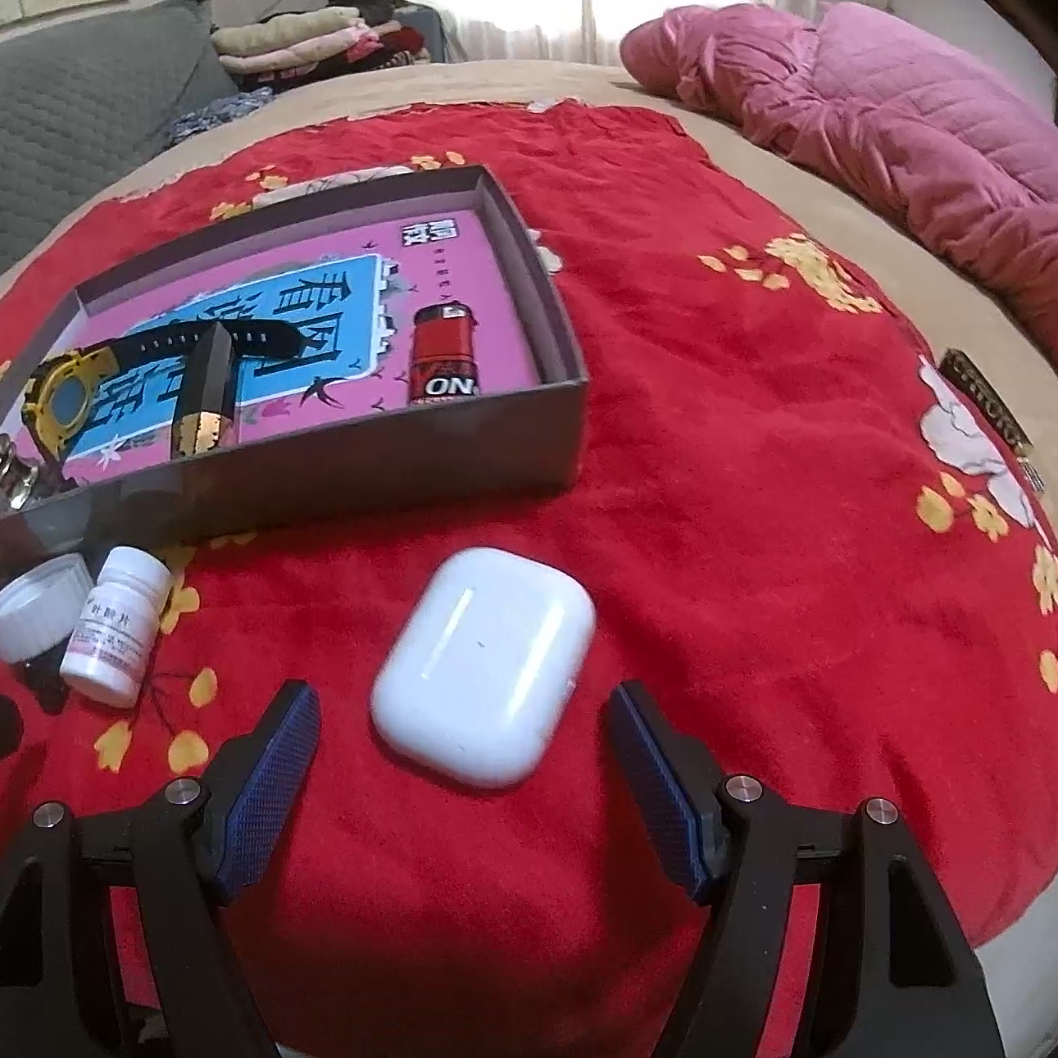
Q: If the image were rotated 180 degrees, which side would the white cap at (133, 567) be on, left or right?
A: right
Q: Was the camera aimed too far left to have the white cap at (133, 567) centred?
A: no
